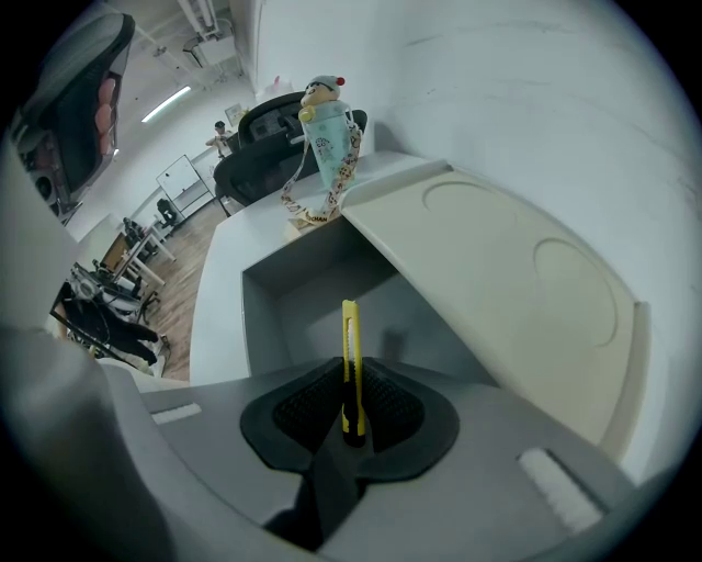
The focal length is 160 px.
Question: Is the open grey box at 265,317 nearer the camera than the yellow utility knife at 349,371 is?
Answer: No.

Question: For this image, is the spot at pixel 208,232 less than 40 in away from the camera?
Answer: No.

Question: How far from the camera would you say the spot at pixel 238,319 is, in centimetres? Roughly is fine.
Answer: 18 cm.

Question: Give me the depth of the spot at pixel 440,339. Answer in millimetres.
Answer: 120 mm.

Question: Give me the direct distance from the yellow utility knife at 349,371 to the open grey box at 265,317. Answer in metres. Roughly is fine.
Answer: 0.09 m.

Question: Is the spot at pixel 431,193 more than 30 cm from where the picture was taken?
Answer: No.

